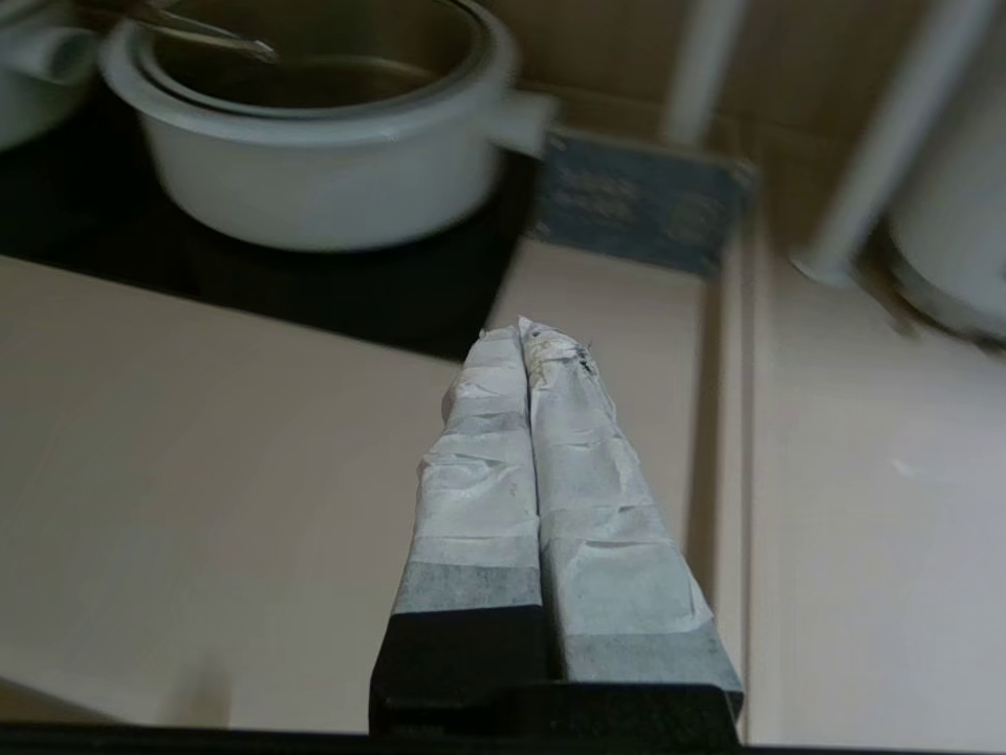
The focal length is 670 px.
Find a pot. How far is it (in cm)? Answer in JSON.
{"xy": [324, 150], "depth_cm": 45.1}
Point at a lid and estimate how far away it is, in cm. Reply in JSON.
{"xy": [375, 54], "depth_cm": 61.9}
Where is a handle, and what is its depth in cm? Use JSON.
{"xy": [524, 116], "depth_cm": 50.6}
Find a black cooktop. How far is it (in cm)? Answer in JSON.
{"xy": [63, 206], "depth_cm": 54.5}
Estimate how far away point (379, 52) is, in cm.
61.6
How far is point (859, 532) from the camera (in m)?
0.370
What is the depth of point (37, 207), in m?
0.544
